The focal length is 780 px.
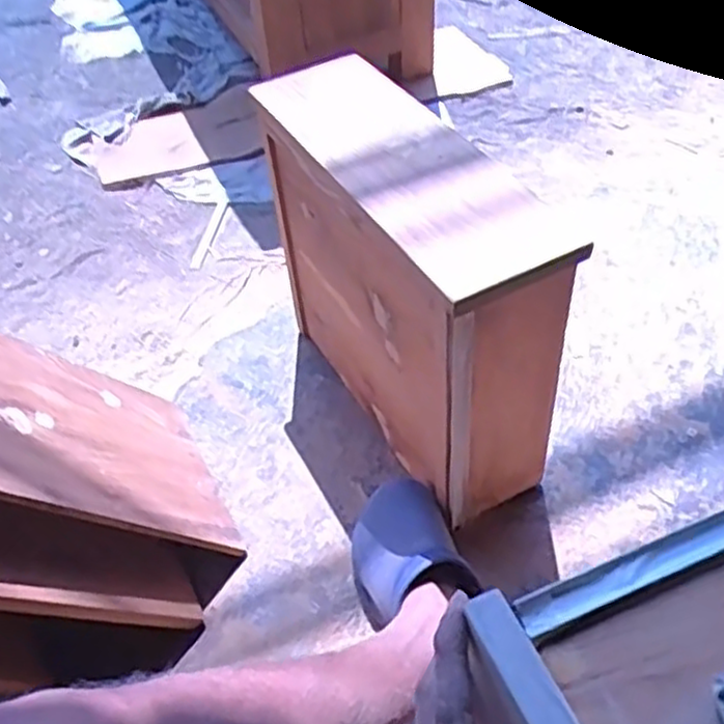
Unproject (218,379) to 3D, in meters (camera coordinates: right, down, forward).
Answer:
(-0.192, 0.023, 1.034)

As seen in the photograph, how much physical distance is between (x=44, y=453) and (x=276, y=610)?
0.954 ft

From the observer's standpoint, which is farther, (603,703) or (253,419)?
(253,419)

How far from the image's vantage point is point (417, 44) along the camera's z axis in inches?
64.65

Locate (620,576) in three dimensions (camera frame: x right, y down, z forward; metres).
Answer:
(0.126, 0.104, 0.377)

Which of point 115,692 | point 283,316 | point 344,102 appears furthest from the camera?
point 283,316

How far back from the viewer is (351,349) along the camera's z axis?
3.099ft

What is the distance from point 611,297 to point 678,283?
0.328 ft

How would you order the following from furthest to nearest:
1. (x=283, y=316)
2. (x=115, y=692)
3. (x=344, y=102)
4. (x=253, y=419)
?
1. (x=283, y=316)
2. (x=253, y=419)
3. (x=344, y=102)
4. (x=115, y=692)

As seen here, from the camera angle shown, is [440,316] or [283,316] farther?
[283,316]

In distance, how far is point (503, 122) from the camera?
157.6 cm

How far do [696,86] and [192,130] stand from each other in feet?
3.423

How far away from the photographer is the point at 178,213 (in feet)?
4.755

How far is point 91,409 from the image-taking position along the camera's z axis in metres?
0.844

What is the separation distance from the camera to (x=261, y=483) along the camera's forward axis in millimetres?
928

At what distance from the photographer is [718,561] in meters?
0.378

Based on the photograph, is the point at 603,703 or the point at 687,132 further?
the point at 687,132

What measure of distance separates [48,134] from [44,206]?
26.1 centimetres

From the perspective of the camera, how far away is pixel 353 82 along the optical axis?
0.841 metres

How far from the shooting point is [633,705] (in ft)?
1.118

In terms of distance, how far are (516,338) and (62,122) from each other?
1376 mm

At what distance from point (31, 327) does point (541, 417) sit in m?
0.888

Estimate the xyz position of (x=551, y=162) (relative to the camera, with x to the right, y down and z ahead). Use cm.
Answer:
(35.3, -37.3, 144.8)
